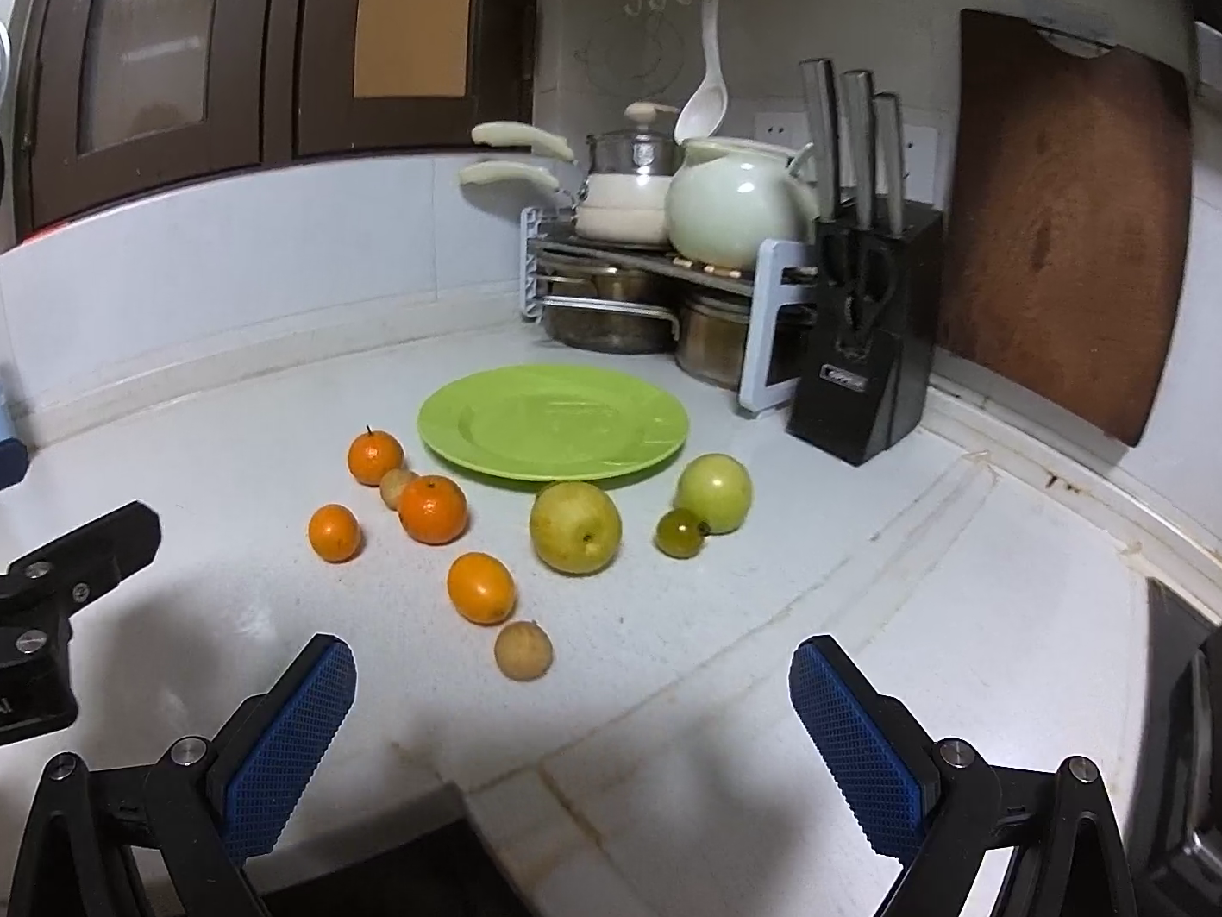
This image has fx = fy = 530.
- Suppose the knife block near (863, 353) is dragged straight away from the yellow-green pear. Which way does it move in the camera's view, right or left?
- right
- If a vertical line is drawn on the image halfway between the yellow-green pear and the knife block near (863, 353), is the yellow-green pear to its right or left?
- left
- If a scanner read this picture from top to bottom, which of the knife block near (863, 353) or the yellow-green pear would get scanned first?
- the knife block
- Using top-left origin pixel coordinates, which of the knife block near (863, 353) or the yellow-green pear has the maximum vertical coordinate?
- the yellow-green pear
